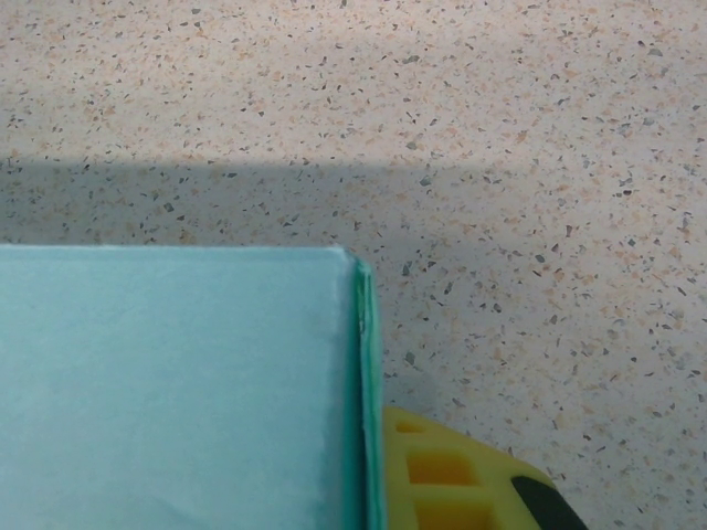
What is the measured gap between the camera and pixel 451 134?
0.173m

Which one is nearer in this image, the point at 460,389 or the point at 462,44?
the point at 460,389

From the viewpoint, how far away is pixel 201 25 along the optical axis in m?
0.204

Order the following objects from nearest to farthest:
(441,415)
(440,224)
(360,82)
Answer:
(441,415)
(440,224)
(360,82)

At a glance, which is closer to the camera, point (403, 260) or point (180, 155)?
point (403, 260)

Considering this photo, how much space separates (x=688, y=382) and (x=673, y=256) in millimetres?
43

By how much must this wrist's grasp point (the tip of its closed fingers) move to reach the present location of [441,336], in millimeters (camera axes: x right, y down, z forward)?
(28, -12, 55)

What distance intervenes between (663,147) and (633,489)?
0.123 m

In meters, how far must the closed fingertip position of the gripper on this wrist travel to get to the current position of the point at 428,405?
0.054

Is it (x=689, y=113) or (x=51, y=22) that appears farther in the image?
(x=51, y=22)

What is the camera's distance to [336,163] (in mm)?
173

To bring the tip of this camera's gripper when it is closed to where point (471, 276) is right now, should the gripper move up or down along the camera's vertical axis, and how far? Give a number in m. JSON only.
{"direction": "up", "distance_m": 0.032}

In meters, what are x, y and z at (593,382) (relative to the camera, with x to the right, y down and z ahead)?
(0.077, 0.037, 0.139)

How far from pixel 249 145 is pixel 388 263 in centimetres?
7.8

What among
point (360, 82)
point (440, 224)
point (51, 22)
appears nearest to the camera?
point (440, 224)

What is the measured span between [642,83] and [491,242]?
96mm

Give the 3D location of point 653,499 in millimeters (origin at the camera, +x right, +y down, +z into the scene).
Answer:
(89, 69, 127)

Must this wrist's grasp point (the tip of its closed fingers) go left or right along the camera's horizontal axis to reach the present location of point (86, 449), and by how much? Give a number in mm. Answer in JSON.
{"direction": "left", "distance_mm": 29}

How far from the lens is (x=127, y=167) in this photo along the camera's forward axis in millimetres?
181

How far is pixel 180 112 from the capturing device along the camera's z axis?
188 mm

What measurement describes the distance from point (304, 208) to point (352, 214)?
0.019 meters

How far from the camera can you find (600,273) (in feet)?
0.493

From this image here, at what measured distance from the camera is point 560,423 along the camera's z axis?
136 mm

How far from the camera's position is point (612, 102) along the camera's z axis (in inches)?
6.79

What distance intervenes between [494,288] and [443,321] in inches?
0.85

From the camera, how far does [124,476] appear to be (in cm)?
4.2

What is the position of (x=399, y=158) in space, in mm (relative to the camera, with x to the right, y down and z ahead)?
(18, -44, 172)
